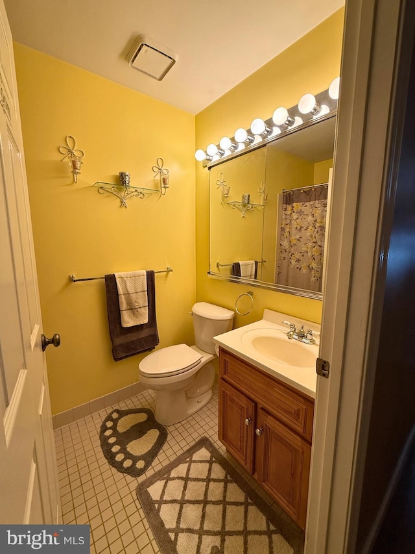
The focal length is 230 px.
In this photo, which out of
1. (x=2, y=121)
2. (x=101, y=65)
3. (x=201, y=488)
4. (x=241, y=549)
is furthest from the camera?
(x=101, y=65)

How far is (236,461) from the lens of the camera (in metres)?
1.41

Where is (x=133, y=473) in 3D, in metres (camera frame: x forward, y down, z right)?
(1.35, 1.14, -0.43)

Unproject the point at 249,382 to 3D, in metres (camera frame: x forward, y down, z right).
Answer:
(1.17, 0.53, 0.21)

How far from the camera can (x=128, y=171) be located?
1.77 meters

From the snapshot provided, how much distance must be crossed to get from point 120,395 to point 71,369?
1.61 feet

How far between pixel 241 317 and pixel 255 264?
1.51 feet

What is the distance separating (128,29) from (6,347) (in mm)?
1672

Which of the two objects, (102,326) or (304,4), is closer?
(304,4)

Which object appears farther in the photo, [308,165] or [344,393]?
[308,165]

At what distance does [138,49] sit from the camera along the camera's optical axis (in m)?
1.35

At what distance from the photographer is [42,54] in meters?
1.38

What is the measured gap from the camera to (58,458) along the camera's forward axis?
1470mm

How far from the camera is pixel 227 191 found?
1.87m

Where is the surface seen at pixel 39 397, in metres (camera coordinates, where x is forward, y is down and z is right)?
(0.81, 0.42, -0.59)

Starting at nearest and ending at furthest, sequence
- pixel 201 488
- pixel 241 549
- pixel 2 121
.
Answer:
pixel 2 121 < pixel 241 549 < pixel 201 488

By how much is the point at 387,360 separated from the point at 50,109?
86.1 inches

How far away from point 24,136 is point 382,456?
2457 millimetres

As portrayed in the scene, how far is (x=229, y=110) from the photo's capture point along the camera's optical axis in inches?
68.8

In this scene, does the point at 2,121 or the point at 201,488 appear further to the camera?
the point at 201,488

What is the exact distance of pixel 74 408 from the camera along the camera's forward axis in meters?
1.74

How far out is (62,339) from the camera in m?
1.65

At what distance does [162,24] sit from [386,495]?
2.62m
